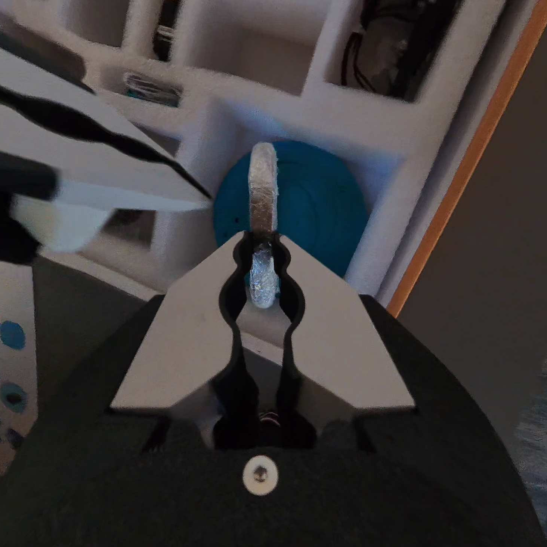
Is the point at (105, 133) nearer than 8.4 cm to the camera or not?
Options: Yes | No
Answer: No
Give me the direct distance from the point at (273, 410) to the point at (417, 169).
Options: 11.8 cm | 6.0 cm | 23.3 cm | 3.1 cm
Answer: 23.3 cm
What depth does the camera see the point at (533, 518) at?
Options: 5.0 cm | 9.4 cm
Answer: 5.0 cm
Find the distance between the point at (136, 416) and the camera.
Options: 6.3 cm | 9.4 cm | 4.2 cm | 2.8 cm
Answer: 6.3 cm
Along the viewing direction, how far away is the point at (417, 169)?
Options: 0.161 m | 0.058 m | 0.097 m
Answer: 0.161 m
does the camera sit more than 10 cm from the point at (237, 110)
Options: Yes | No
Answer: Yes
